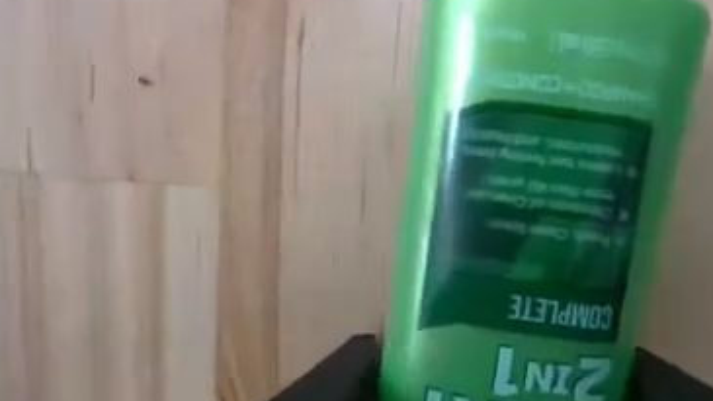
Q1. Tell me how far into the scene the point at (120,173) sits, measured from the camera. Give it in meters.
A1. Approximately 0.114 m

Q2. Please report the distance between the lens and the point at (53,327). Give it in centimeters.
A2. Approximately 11.6 cm

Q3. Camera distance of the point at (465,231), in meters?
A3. Approximately 0.076 m

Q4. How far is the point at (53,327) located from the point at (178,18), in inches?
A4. Approximately 2.3 in

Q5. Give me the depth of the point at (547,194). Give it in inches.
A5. Approximately 2.9 in

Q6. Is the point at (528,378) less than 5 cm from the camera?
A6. No

